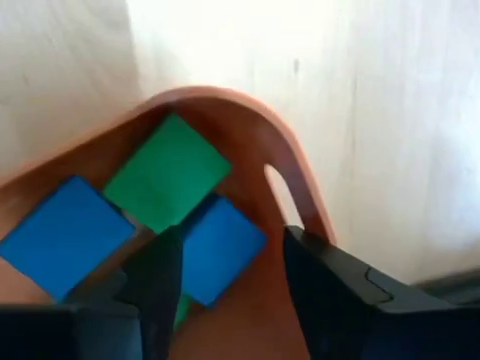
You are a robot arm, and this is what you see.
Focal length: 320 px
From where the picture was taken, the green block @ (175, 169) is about 11.5 cm away.
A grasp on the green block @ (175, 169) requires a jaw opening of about 3.7 cm.
